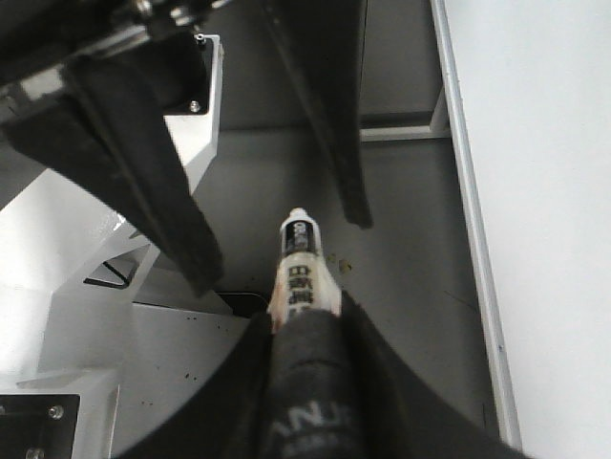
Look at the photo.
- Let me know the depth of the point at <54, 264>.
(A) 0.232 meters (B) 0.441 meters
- (B)
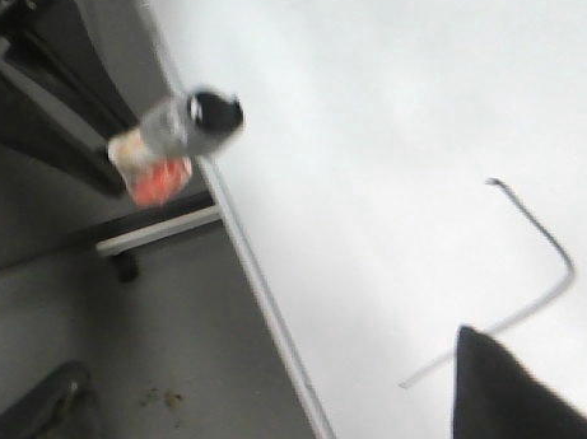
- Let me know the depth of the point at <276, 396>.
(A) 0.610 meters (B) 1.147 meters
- (B)
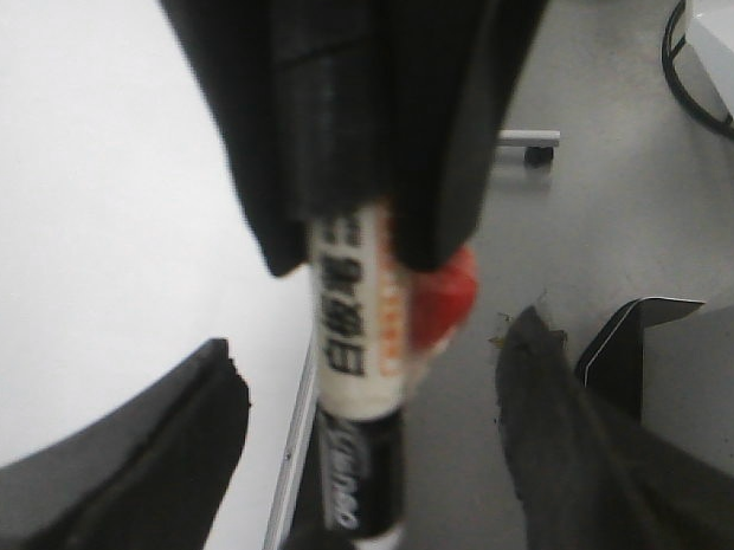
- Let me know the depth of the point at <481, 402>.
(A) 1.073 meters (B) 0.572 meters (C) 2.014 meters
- (A)
